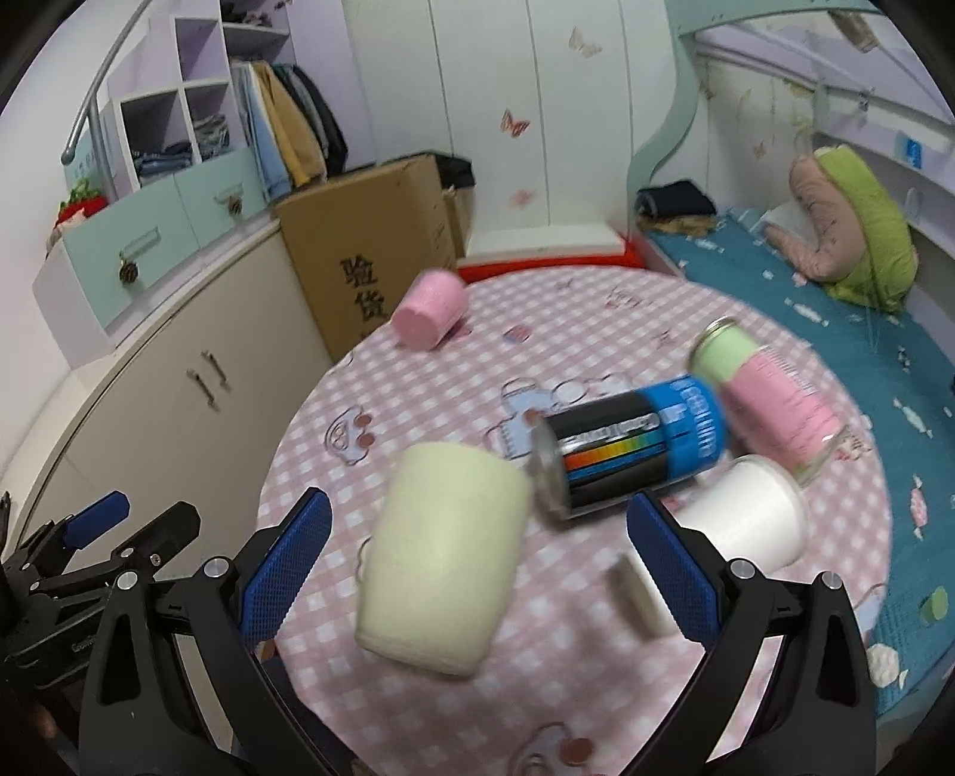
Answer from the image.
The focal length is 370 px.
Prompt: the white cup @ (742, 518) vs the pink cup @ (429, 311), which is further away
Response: The pink cup

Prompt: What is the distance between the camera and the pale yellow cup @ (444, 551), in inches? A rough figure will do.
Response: 6in

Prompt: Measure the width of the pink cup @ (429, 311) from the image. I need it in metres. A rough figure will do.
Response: 0.06m

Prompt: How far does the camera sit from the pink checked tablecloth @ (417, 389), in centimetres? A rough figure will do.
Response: 34cm

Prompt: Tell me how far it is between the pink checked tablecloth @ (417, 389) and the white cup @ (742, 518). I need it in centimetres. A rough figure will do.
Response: 28cm

